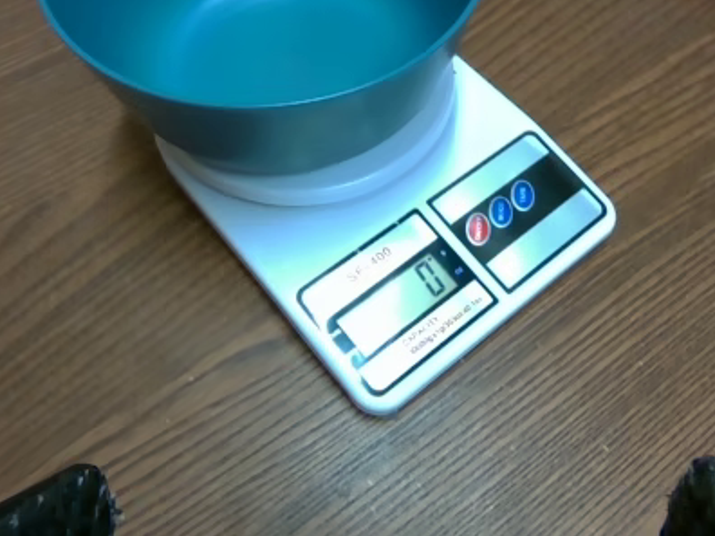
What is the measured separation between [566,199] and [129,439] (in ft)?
0.71

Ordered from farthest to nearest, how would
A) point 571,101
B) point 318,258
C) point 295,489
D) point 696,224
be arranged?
point 571,101 > point 696,224 > point 318,258 > point 295,489

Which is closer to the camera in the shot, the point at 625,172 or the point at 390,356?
the point at 390,356

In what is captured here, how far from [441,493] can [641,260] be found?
0.477 ft

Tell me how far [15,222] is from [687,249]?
0.32 metres

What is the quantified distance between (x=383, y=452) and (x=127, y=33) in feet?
0.67

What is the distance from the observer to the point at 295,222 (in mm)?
259

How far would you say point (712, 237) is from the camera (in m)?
0.28

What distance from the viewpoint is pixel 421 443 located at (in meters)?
0.24

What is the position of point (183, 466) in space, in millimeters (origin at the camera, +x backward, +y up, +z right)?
(-236, -79, -69)

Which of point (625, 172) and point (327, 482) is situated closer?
point (327, 482)

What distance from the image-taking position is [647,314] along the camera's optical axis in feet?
0.85

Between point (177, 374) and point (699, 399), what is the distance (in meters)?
0.22

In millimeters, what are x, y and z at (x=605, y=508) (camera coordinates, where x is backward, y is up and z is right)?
(-221, -95, 98)

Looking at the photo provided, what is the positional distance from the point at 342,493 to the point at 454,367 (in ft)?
0.23

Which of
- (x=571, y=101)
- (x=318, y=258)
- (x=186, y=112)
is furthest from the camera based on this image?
(x=571, y=101)

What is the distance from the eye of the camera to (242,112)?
0.616 feet

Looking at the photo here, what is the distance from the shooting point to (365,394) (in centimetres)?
23.0

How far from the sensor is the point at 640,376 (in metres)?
0.24

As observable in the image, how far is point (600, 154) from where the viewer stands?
0.30m

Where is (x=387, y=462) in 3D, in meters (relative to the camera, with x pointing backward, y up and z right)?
(-0.233, -0.079, 0.012)

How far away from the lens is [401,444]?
0.24 meters

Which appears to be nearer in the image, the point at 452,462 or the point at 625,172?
the point at 452,462
